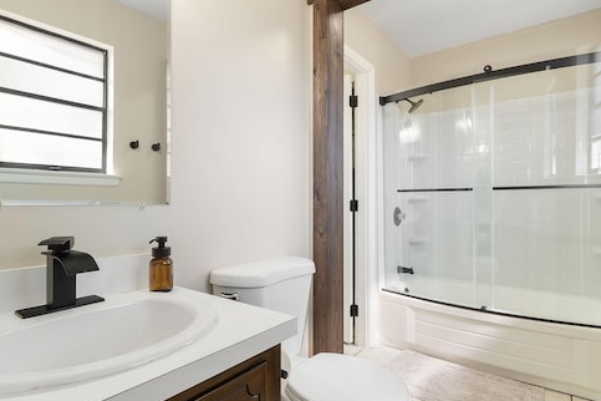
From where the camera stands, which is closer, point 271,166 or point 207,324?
point 207,324

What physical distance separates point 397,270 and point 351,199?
73cm

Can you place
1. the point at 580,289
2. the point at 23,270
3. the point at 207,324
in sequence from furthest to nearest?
the point at 580,289 → the point at 23,270 → the point at 207,324

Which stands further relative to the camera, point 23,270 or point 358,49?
point 358,49

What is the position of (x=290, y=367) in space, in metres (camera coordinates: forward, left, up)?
(1.16, 0.03, -0.57)

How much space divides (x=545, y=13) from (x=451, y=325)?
2459 millimetres

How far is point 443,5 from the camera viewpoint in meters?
2.47

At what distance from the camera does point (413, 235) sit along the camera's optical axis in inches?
108

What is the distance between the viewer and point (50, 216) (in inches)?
37.3

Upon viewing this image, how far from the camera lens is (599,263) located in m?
2.04

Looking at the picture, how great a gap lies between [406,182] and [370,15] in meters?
1.31

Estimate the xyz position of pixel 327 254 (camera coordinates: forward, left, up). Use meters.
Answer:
(1.71, -0.14, -0.27)

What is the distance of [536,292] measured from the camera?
2.27 m

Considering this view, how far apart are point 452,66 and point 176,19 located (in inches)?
109

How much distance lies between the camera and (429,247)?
2.67 metres

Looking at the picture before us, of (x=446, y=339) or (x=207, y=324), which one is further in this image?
(x=446, y=339)

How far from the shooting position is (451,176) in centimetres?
260

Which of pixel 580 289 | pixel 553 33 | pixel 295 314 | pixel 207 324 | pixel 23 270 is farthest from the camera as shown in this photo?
pixel 553 33

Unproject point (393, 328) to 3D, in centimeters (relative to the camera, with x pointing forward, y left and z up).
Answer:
(242, -68, -92)

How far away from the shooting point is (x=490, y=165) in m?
2.46

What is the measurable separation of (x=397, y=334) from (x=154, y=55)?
2.22 metres

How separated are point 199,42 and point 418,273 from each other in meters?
2.21

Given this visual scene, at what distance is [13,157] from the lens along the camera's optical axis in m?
0.91
